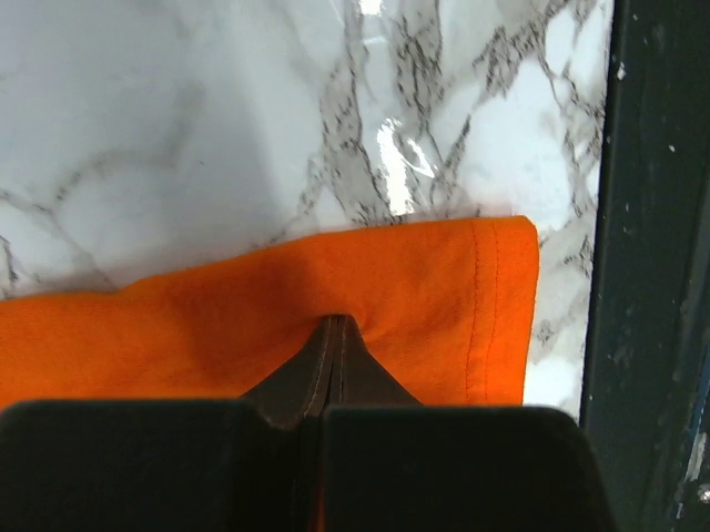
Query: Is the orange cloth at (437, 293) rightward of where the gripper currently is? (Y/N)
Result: Y
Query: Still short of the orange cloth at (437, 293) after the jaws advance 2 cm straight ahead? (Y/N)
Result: N
